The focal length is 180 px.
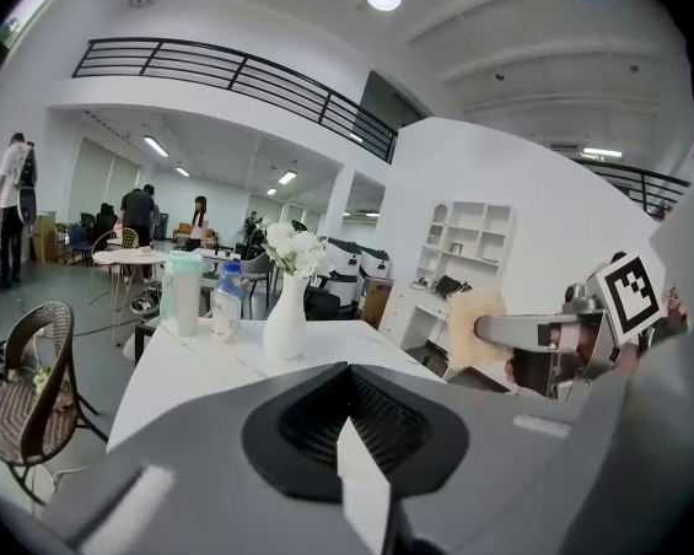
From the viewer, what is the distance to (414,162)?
285.8 cm

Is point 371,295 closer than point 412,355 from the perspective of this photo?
No

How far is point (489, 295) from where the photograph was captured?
17.4cm

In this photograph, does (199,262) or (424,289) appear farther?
(424,289)

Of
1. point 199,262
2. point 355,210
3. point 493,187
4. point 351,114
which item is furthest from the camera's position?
point 355,210

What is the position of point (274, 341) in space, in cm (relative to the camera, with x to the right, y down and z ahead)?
(-16.0, 14.3, 38.2)

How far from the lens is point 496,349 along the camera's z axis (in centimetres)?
16.1

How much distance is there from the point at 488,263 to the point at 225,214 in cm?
623.9

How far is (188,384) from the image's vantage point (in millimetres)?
239

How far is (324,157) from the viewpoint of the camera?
278.4 centimetres

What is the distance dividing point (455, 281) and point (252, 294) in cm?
260.8

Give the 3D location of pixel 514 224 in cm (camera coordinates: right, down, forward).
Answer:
(186.7, -58.9, 161.4)

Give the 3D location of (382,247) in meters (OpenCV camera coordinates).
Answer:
(0.633, -0.535, 3.227)

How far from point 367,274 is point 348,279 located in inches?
18.03

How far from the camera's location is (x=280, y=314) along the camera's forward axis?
38.6cm

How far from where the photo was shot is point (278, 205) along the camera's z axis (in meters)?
5.21

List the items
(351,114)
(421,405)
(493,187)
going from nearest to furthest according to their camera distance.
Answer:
1. (421,405)
2. (493,187)
3. (351,114)

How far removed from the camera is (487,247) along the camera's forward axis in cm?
186.0

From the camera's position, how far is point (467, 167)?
2.08 m

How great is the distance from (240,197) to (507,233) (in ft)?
20.41

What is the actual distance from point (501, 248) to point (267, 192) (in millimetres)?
5555

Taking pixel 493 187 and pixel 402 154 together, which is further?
pixel 402 154

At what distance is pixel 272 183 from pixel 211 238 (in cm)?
243.0
